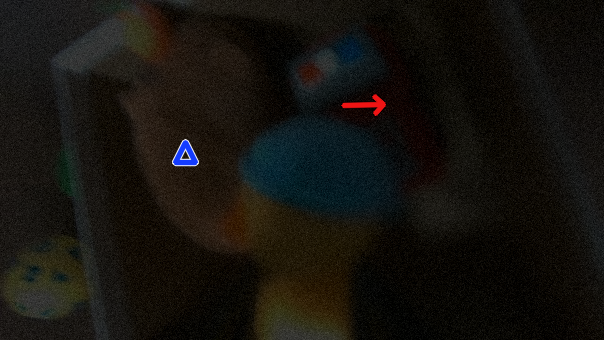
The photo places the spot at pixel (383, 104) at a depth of 12.3 cm.
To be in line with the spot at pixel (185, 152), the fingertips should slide 4.6 cm to the left.
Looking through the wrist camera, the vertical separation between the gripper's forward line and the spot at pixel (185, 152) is 2.6 cm up.
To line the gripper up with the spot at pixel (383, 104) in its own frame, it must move 4.4 cm up.
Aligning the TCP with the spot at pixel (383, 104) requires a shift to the right.
